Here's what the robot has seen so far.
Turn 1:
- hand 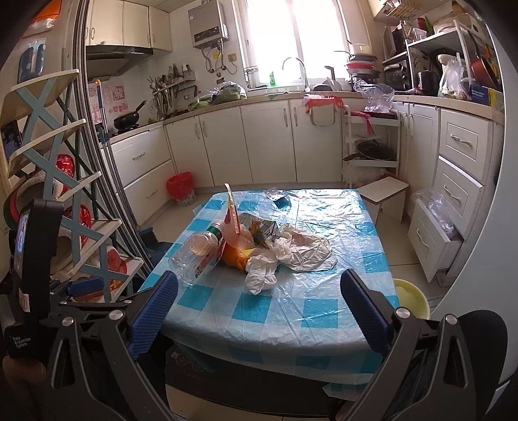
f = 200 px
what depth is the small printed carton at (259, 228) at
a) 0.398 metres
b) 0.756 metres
a) 0.398 metres
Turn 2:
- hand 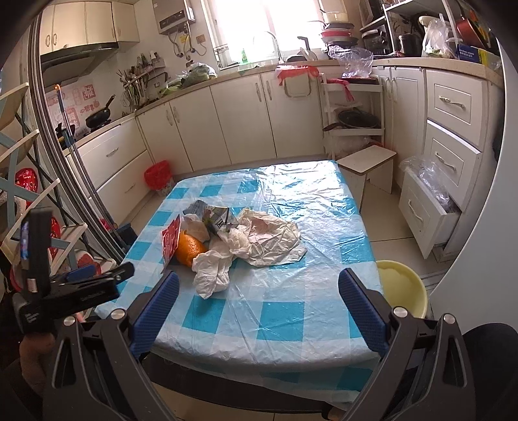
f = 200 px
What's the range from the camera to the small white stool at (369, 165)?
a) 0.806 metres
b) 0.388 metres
a) 0.806 metres
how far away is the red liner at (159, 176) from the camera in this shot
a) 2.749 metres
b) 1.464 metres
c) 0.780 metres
b) 1.464 metres
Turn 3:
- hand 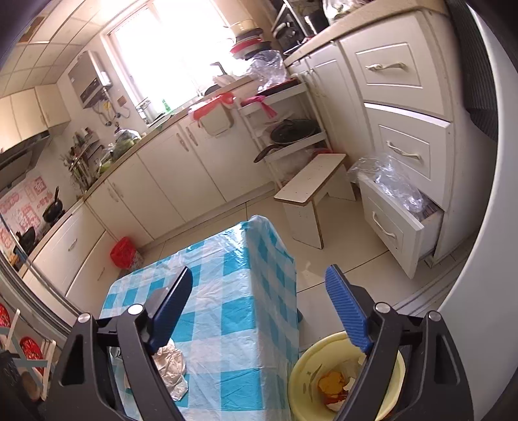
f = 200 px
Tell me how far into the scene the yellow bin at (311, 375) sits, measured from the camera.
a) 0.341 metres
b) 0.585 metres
a) 0.341 metres
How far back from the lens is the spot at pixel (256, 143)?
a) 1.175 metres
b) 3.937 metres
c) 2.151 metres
a) 1.175 metres
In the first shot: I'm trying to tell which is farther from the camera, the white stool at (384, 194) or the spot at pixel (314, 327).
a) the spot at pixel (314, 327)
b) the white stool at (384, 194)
b) the white stool at (384, 194)
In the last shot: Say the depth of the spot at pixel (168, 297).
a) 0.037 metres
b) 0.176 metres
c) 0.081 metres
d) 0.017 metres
c) 0.081 metres
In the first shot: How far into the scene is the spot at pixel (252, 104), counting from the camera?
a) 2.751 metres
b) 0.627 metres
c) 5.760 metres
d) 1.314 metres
d) 1.314 metres
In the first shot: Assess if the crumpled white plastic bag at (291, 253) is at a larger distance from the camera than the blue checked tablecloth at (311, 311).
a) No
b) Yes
b) Yes
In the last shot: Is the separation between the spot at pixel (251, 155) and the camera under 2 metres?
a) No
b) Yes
b) Yes
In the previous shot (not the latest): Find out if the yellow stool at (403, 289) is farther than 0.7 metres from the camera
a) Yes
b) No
b) No
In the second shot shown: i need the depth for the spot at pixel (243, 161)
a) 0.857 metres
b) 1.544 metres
b) 1.544 metres
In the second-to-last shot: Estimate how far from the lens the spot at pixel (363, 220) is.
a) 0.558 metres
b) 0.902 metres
b) 0.902 metres
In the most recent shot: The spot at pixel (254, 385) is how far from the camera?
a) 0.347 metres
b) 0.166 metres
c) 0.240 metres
b) 0.166 metres
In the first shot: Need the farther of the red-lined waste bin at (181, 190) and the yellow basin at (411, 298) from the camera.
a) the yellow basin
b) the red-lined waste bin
b) the red-lined waste bin
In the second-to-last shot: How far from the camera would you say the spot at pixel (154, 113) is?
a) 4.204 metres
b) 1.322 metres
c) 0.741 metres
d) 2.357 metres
b) 1.322 metres
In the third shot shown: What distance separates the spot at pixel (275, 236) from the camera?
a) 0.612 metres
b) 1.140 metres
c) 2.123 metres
a) 0.612 metres
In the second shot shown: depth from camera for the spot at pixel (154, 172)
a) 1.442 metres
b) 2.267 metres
a) 1.442 metres
